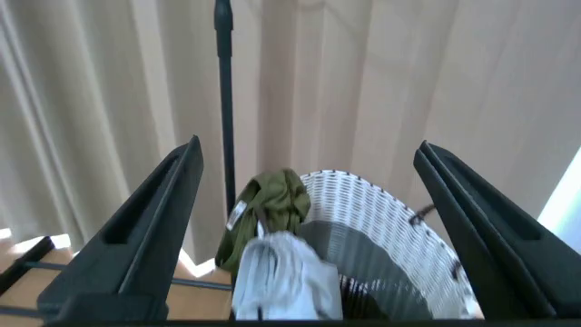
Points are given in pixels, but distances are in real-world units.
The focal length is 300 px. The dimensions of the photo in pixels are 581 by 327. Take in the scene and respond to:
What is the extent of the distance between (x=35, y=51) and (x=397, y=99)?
2.805ft

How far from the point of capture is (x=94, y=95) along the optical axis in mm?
773

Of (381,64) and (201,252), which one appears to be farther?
(201,252)

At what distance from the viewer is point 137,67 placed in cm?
71.2

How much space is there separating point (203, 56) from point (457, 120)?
665mm

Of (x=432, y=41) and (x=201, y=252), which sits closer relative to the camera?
(x=432, y=41)

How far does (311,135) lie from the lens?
80.7cm

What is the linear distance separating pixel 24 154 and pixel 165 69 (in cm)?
47.9

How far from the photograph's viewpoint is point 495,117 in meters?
0.71

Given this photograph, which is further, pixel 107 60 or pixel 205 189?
pixel 205 189

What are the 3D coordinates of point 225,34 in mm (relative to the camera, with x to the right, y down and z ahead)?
(-132, -266, 612)

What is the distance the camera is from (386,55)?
2.271 ft

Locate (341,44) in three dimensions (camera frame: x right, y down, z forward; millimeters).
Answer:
(120, -276, 683)

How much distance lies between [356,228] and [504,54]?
51.7 cm

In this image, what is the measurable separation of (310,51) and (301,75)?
61mm

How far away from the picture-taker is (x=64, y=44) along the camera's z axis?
0.69 meters

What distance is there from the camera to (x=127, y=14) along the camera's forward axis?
64.9 centimetres

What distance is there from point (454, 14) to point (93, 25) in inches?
32.18

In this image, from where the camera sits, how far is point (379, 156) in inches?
32.78

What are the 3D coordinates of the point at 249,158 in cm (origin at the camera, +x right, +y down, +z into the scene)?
(-11.6, -1.5, 86.1)

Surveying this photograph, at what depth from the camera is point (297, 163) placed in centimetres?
84.5
